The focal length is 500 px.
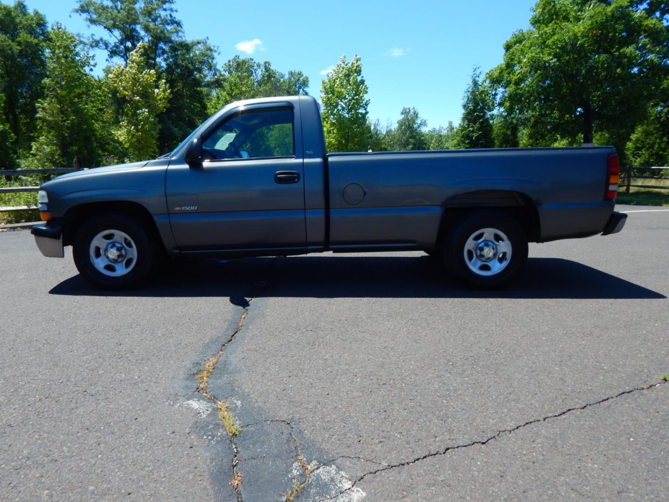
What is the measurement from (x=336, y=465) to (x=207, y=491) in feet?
1.97

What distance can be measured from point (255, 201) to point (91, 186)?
179 centimetres

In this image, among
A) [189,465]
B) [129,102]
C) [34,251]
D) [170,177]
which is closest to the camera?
[189,465]

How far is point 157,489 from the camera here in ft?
7.39

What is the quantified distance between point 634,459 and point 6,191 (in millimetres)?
13341

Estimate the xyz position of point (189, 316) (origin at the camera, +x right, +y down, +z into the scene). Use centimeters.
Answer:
(-135, 61, 467)

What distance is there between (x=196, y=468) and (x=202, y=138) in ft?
12.3

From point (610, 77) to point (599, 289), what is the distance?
1909cm

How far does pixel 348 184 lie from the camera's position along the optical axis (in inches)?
207

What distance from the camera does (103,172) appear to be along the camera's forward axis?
17.9 feet

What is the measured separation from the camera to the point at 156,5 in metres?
40.8

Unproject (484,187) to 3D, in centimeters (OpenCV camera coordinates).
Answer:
(156, -66, 521)

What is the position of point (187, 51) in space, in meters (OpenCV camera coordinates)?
(-12.30, -16.70, 41.91)

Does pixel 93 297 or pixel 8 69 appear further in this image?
pixel 8 69

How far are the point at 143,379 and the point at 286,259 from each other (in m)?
4.00

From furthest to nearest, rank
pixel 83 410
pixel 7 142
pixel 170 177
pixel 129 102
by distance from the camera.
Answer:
pixel 7 142, pixel 129 102, pixel 170 177, pixel 83 410

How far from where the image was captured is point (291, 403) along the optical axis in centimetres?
300

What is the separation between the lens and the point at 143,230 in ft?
17.9

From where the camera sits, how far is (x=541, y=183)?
206 inches

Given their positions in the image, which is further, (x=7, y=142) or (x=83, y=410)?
(x=7, y=142)

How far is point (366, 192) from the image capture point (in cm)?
525

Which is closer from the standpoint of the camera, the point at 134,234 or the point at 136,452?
the point at 136,452

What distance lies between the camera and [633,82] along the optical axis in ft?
68.0
